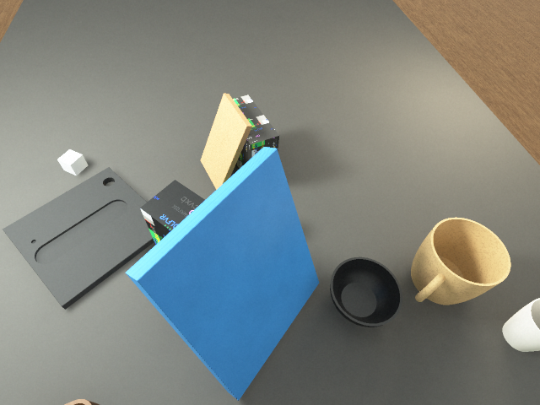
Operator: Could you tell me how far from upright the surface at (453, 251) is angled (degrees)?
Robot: 10
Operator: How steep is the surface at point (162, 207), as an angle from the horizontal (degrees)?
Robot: 0
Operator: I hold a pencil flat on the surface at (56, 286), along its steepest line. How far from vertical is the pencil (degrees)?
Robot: 90
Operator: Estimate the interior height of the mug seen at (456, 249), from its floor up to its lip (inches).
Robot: 3.2
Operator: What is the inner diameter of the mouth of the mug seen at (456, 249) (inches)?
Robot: 3.5
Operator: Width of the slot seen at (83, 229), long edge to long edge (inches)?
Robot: 1.3
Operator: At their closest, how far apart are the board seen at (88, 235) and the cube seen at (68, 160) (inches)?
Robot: 1.1
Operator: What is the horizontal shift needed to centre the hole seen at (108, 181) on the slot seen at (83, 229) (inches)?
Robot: 3.6
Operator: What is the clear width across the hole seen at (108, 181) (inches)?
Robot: 0.7
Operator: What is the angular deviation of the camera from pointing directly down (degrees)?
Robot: 37
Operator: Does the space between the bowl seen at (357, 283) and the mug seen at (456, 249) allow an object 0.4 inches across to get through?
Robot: Yep
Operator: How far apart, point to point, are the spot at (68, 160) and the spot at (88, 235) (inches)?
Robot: 5.6
